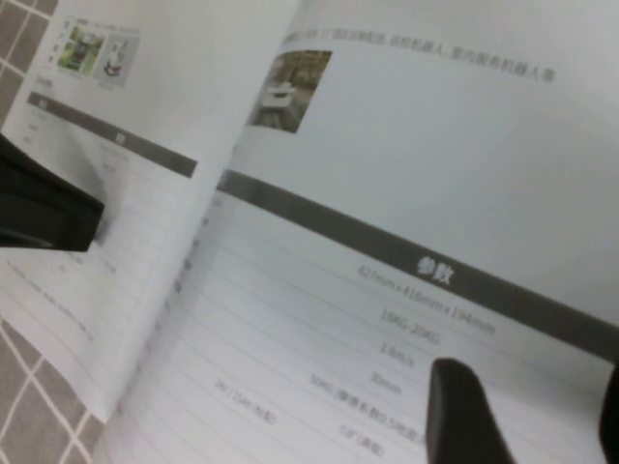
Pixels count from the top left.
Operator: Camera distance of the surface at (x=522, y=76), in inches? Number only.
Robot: 6.4
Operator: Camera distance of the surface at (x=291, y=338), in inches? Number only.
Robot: 7.2
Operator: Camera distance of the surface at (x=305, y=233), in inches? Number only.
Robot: 7.5
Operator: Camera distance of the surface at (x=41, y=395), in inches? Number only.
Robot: 11.1
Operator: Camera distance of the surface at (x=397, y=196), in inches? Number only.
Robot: 6.8
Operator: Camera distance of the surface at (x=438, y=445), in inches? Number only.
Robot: 3.3
